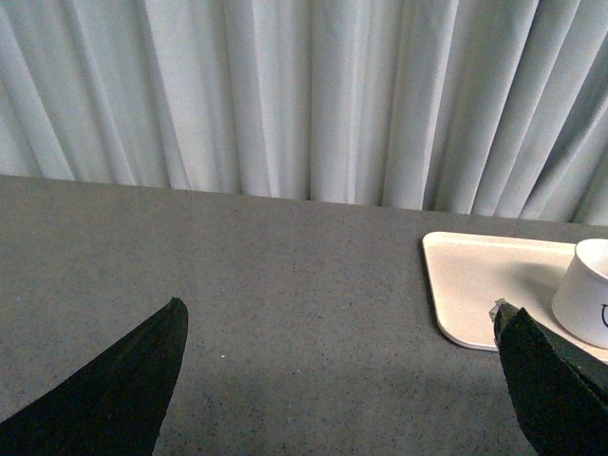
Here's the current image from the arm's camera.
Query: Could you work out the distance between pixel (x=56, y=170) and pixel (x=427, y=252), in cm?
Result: 71.4
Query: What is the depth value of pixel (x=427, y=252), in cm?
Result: 55.5
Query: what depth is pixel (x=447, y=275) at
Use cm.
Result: 51.3
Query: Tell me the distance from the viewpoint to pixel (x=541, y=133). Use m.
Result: 0.559
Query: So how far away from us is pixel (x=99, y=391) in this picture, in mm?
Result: 67
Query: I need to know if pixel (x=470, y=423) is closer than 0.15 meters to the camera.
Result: No
